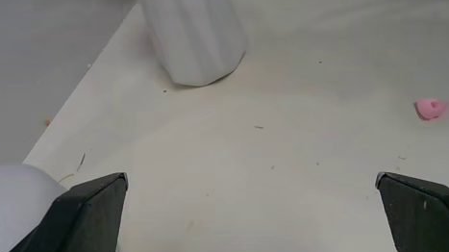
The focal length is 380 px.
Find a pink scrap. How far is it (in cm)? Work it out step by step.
Position in the image: (429, 107)
Opposite edges: (418, 111), (446, 104)
Apparent size = sqrt((446 - 418)**2 + (111 - 104)**2) = 29 px
True size ~ 1.8 cm
Distance = focal length * true size / apparent size = 380 * 1.8 / 29 = 23.6 cm
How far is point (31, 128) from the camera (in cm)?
35.3
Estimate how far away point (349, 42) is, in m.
0.30
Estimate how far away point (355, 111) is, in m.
0.26
